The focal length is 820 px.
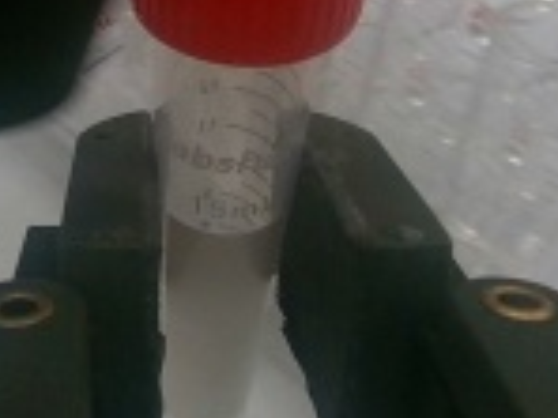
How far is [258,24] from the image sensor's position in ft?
0.195

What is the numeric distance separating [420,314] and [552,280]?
168mm

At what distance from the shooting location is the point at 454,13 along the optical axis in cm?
19.2

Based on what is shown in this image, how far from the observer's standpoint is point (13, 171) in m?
0.243

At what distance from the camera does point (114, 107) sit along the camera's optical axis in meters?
0.257

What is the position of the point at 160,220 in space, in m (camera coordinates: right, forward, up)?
(-0.011, 0.076, -0.001)

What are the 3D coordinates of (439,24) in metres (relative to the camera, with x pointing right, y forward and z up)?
(0.035, 0.190, 0.041)

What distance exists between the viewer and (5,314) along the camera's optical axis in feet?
0.222

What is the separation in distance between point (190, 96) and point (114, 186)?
0.017m

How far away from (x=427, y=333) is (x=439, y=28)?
12.3cm

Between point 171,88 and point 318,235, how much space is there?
0.024 meters

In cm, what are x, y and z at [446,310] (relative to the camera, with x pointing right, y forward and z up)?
(1.5, 7.8, -0.9)

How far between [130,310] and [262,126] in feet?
0.067

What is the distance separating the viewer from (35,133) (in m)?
0.253

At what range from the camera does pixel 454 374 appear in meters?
0.074

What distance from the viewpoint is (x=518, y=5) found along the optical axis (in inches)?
7.62

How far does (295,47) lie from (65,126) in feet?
0.669

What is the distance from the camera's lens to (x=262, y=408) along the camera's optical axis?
0.681 ft
